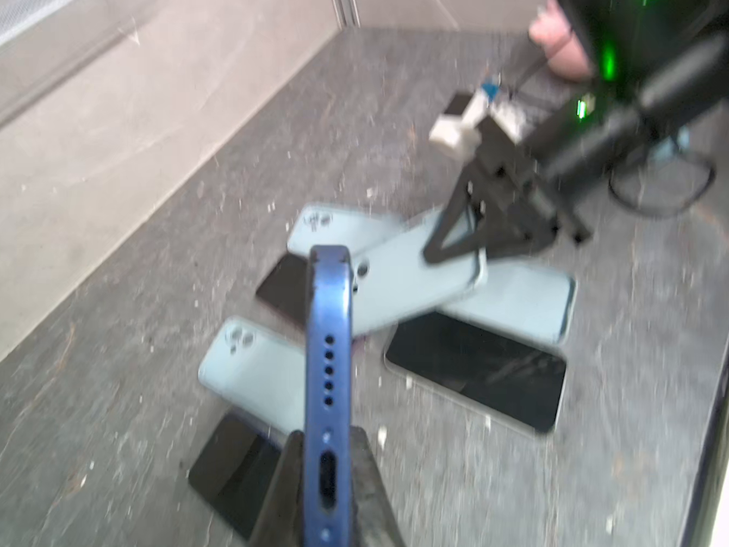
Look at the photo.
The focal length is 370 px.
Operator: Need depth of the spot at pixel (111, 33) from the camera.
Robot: 469 mm
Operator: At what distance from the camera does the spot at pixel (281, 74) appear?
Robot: 731 mm
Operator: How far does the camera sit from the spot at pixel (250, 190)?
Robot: 560 mm
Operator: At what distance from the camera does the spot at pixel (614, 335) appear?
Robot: 345 mm
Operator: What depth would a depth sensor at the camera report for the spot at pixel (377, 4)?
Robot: 766 mm
